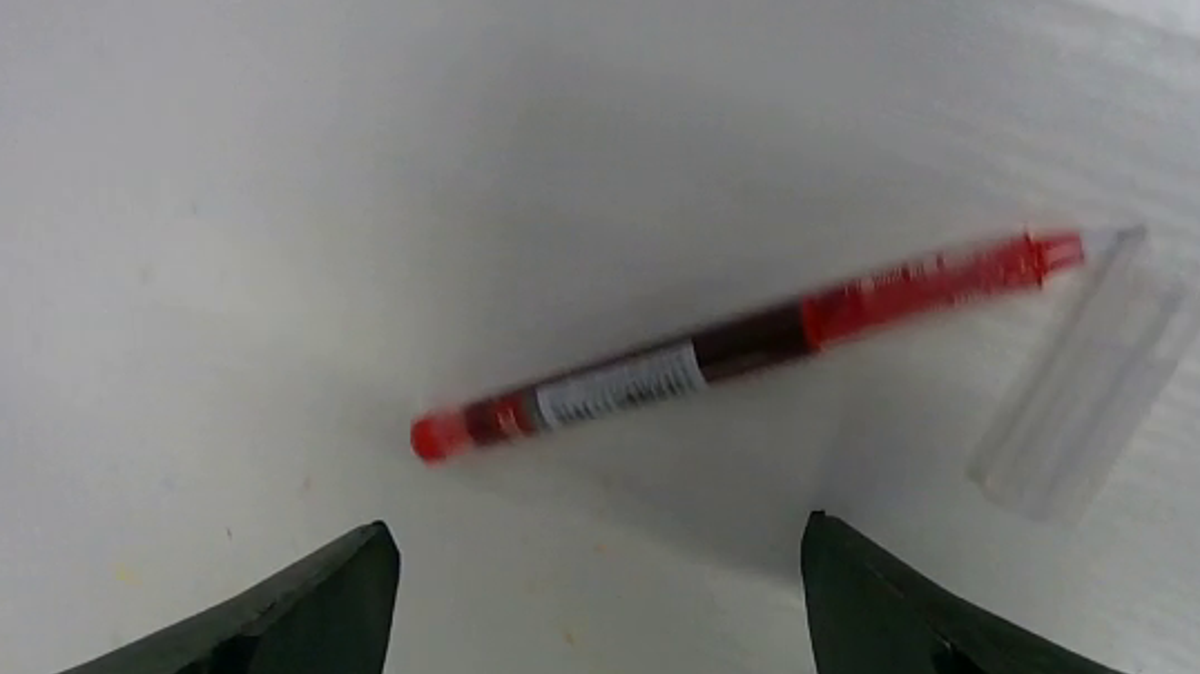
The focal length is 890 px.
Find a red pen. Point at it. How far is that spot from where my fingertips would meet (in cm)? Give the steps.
Where the fingertips would meet: at (598, 540), depth ≈ 14.9 cm
Red pen: at (786, 331), depth ≈ 14.4 cm
Forward = object depth - fingertip depth = 14.4 - 14.9 = -0.5 cm
Right of the fingertips ≈ 3.1 cm
Down from the fingertips ≈ -3.5 cm
Distance = √(forward² + right² + down²) = √((-0.5)² + 3.1² + (-3.5)²) = 4.7 cm
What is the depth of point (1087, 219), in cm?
13.0
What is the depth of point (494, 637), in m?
0.187
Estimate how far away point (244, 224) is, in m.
0.173
